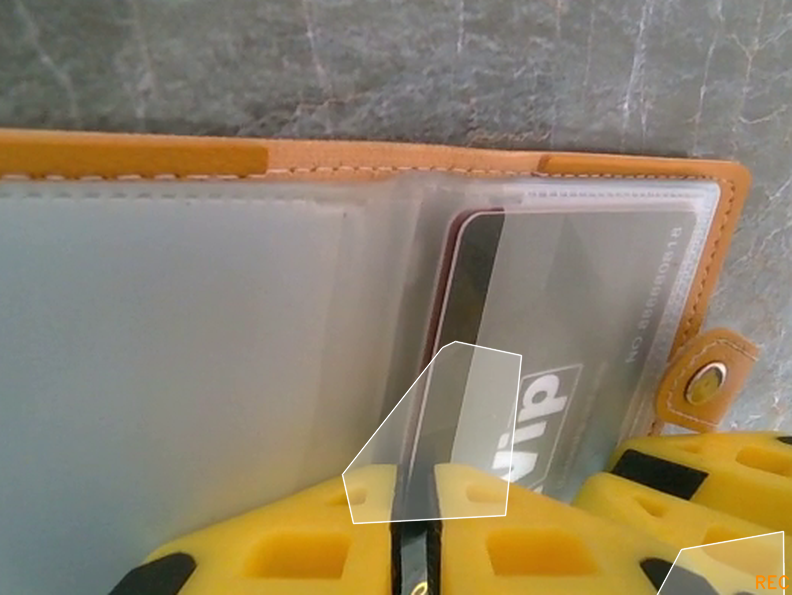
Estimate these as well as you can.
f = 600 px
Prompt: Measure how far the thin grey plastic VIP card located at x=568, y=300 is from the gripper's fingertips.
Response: 0.038 meters.

